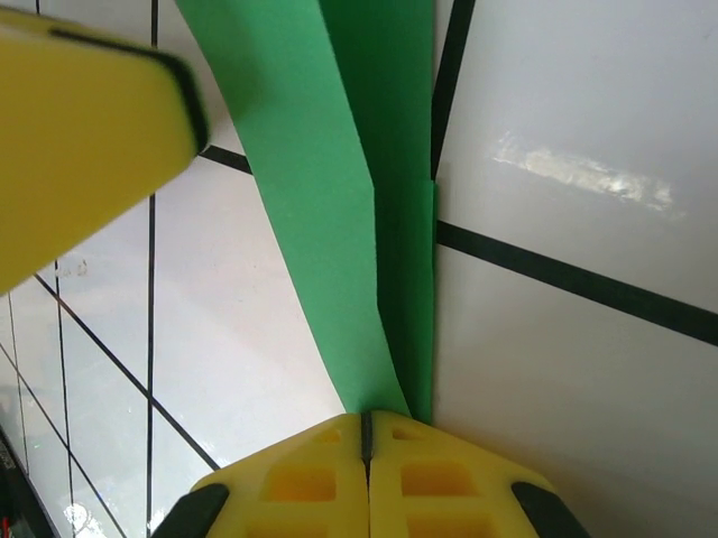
Estimate, in the real 3D scene, the distance from point (309,462) to point (203,331). Answer in centimeters. Roughly is fine. Digits only. Answer: 8
Estimate, in the real 3D scene, the distance from point (412,340) to point (76,135). Answer in centimeters. Roughly is fine. Digits only. Answer: 6
Estimate, in the real 3D scene, the distance from point (238,305) to point (295,81). Answer in centimeters. Roughly is fine. Digits only. Answer: 7
distance camera point (76,135)
Answer in centimeters. Roughly is fine. Digits only. Answer: 6
23 cm — is point (203,331) closer than that to the camera? True or false? Answer: True.
distance camera point (295,81)
Answer in centimeters. Roughly is fine. Digits only. Answer: 8
I want the depth gap: how far behind point (412,340) is point (238,305)? Answer in centimeters. Roughly is fine. Digits only. Answer: 4
Let me know the depth of point (309,462). Answer in centimeters. Roughly is fine. Digits only. Answer: 7
